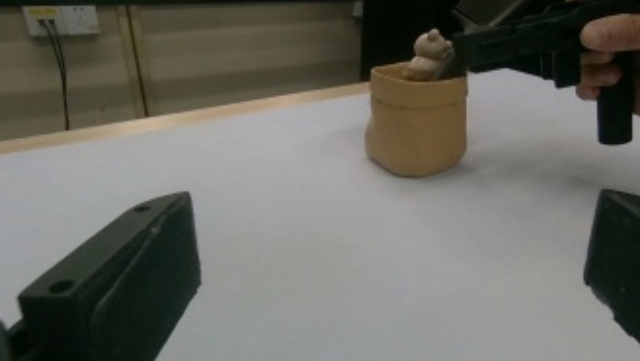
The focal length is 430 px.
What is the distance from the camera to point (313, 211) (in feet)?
0.956

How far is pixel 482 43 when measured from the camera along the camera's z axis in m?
0.293

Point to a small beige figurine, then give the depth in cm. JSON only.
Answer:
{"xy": [428, 53], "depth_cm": 33.8}

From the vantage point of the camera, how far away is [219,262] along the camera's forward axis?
0.798ft

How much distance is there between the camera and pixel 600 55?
0.281 metres

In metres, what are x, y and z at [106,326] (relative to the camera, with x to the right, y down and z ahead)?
(-0.031, 0.021, 0.064)

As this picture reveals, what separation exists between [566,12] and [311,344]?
27.1 centimetres

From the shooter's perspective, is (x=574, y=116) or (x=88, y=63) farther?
(x=88, y=63)

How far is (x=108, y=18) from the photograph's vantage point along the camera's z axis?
131.7 cm

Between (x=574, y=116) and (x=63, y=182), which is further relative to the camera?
(x=574, y=116)

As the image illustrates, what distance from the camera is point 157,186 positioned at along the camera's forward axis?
0.319 metres

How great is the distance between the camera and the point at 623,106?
0.297 meters

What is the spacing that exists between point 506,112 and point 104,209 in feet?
1.383

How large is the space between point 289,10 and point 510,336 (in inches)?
63.22

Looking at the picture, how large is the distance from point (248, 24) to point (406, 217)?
1.438 metres

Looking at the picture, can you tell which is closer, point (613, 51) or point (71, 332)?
point (71, 332)

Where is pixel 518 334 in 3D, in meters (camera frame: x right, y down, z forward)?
(0.095, 0.074, 0.196)

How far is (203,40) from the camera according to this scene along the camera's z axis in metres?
1.498
